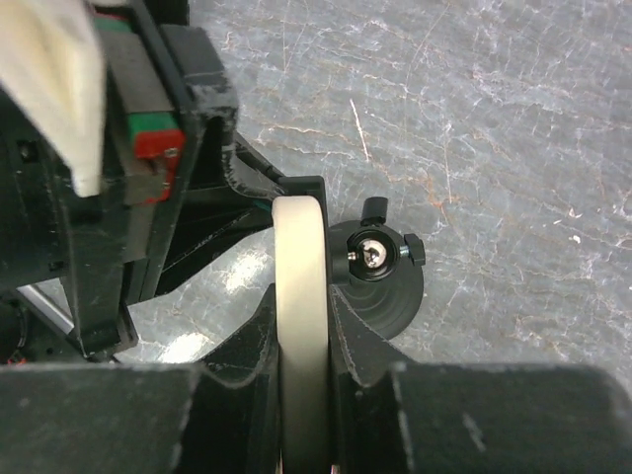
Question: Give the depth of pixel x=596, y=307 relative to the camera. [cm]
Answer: 35.0cm.

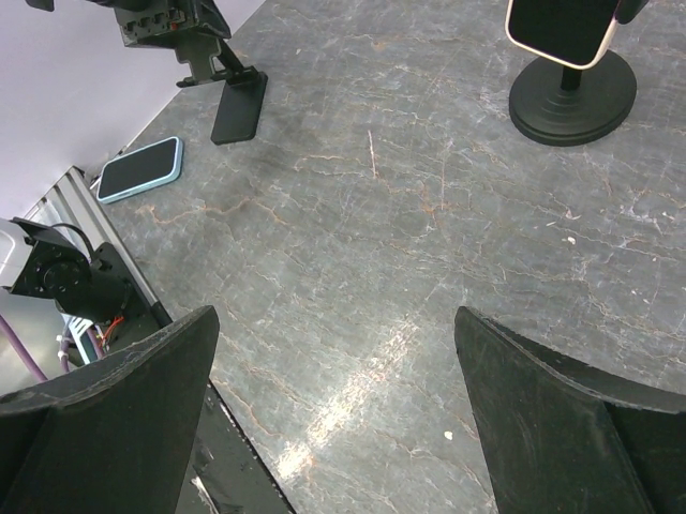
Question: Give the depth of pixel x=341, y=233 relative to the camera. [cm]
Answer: 46.7cm.

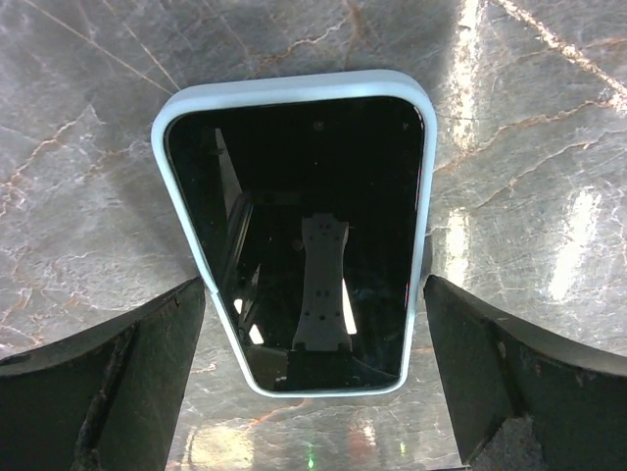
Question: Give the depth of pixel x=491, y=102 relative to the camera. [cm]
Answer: 10.6cm.

